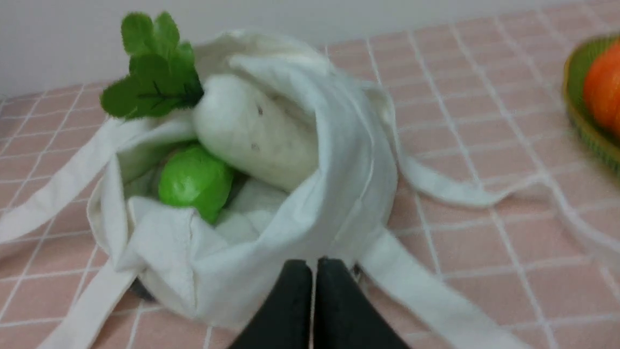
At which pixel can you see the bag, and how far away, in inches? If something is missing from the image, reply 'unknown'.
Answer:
(334, 151), 10 inches
